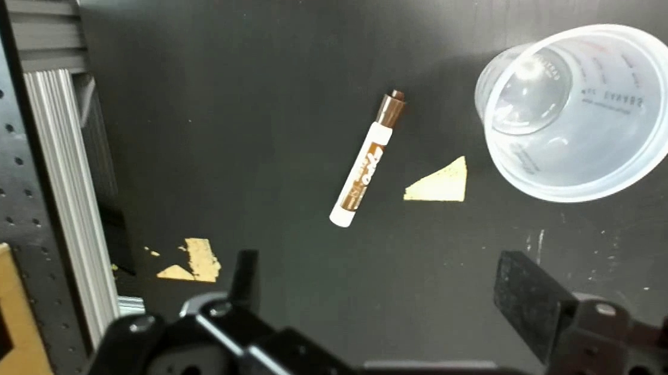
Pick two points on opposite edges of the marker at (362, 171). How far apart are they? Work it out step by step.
Real size: about 12.2 cm
Endpoints: (338, 225), (398, 91)
Apparent size = sqrt((398 - 338)^2 + (225 - 91)^2) = 147 px
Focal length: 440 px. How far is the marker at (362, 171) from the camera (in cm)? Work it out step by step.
Distance from the camera = focal length * real size / apparent size = 440 * 12.2 / 147 = 36.5 cm
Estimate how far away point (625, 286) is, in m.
0.378
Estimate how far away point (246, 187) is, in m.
0.406
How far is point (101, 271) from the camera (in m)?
0.432
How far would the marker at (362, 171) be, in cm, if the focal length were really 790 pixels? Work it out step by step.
Distance from the camera = focal length * real size / apparent size = 790 * 12.2 / 147 = 65.6 cm
